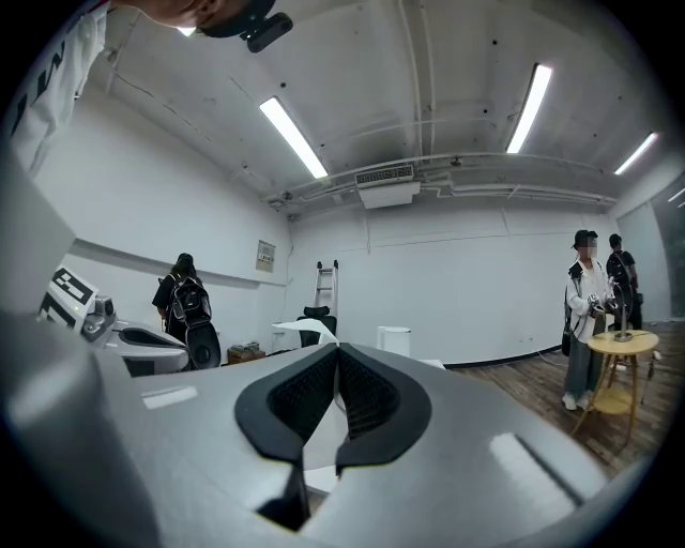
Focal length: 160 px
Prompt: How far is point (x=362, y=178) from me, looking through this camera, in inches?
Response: around 80.7 inches

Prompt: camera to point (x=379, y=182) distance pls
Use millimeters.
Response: around 2054 millimeters

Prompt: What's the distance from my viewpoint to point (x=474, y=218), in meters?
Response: around 2.088 meters

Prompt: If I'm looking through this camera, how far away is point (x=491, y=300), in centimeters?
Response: around 182.4 centimeters

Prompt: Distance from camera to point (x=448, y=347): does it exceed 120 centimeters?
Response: yes

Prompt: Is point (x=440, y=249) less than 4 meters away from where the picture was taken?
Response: yes

